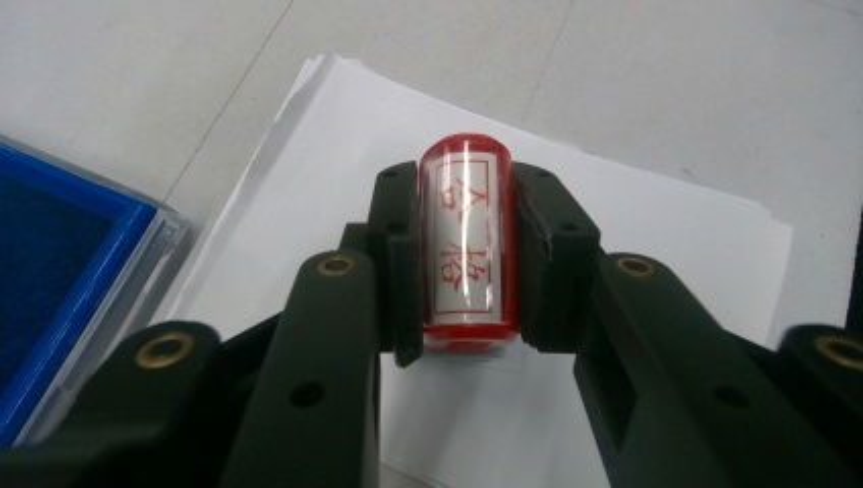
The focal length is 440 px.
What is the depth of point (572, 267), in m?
0.084
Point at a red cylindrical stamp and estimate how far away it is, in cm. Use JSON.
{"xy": [465, 179], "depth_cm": 10.4}
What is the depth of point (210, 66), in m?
0.149
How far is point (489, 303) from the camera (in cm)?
9.6
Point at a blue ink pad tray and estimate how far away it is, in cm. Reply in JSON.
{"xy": [90, 238], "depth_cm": 11.7}
